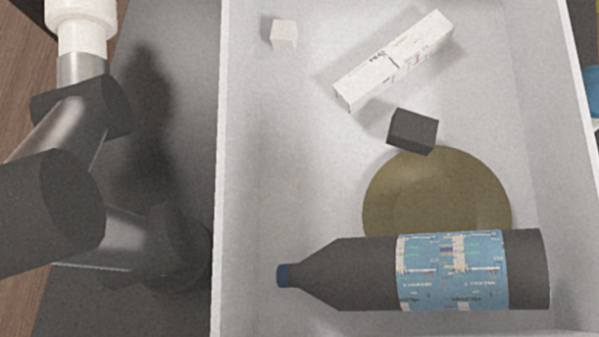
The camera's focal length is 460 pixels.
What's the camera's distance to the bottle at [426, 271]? The bottle at [426, 271] sits about 48.3 cm away.
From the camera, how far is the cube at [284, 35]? 69.5 cm from the camera.
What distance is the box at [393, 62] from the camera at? 65.2 cm, roughly.
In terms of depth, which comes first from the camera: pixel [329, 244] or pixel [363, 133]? That's pixel [329, 244].
